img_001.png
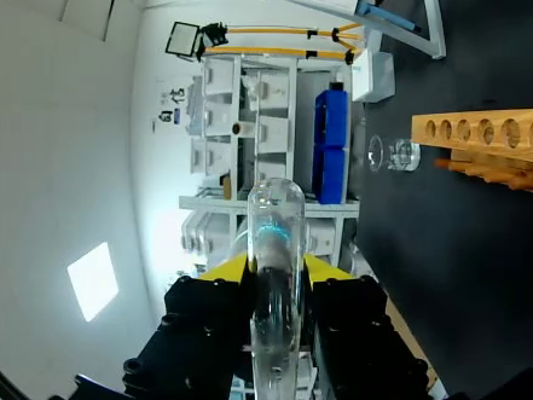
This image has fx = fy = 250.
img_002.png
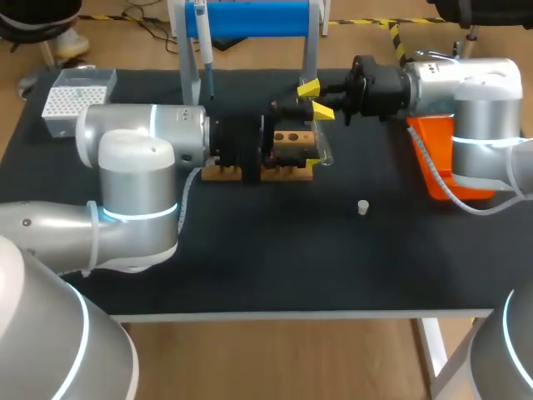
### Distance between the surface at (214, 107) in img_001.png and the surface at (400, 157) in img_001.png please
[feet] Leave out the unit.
5.5

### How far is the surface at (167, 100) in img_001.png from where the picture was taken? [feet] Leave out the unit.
7.5

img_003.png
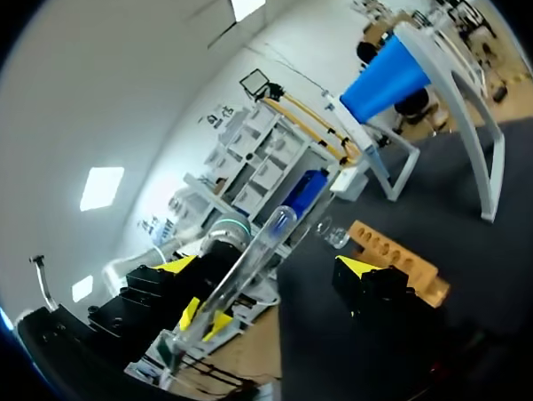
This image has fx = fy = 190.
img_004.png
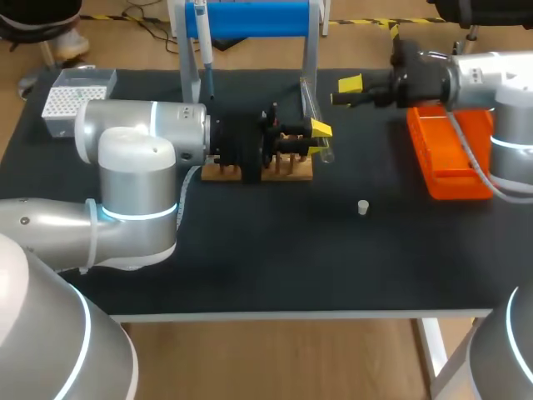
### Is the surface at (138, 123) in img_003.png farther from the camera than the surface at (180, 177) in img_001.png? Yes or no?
No

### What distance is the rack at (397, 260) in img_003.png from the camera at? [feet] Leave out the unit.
0.7

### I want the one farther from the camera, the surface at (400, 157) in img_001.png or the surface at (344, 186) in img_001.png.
surface at (344, 186) in img_001.png

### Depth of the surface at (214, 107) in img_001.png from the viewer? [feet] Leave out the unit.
6.0

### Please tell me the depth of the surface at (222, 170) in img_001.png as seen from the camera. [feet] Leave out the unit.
6.6

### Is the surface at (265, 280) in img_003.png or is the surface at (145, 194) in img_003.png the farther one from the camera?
surface at (145, 194) in img_003.png

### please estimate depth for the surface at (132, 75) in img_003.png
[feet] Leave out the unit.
3.6

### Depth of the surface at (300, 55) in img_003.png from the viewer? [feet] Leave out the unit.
7.1

